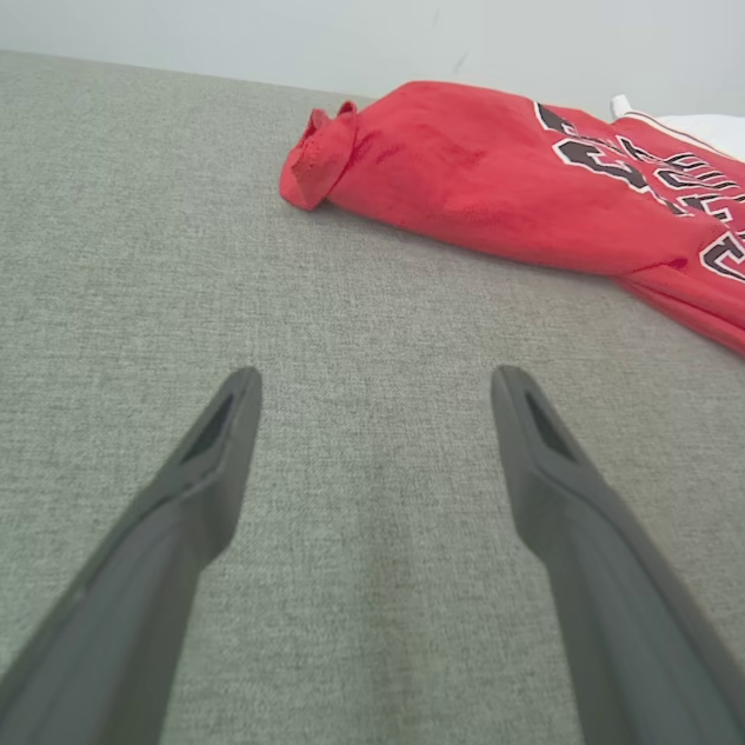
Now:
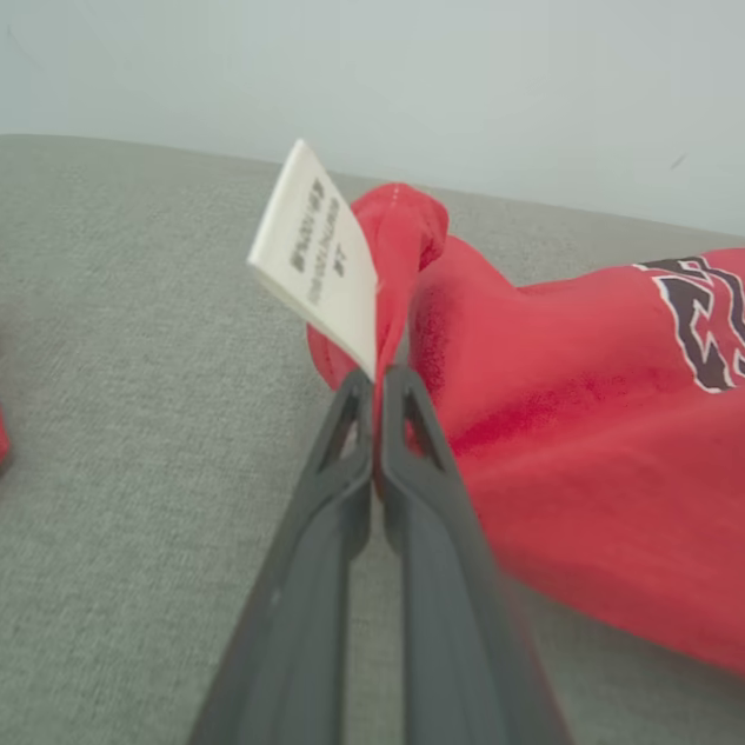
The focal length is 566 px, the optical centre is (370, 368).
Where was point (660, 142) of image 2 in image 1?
[428, 46]
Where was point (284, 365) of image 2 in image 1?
[2, 181]
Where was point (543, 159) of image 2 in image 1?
[323, 64]
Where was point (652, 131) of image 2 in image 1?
[419, 34]
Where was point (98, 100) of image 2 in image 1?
out of view
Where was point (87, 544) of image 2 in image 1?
out of view
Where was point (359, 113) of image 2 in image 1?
[132, 18]
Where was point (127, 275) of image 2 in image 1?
out of view
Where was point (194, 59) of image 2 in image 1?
out of view
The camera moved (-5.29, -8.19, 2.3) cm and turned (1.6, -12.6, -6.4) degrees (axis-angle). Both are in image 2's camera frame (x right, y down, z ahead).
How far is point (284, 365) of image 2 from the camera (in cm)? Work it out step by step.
Same point in image 1: (2, 181)
Lens distortion: too large to triangulate
Depth ~ 23.1 cm
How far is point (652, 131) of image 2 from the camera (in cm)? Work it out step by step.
Same point in image 1: (419, 34)
Lens distortion: small
Corrected for the turn = (419, 34) rotated by (-1.6, 12.6, 6.4) degrees = (585, 53)
Disparity in y = 53 - 131 = -78 px
Pixels from centre = 53 - 368 = -315 px
Depth = (focal length * move down - pixels from centre * move ahead) / disparity = (566 * (-8.19) - (-315) * 2.3) / (-78) = (-4635.54 - (-724.5)) / (-78) = -3911.04 / (-78) = 50.1 cm
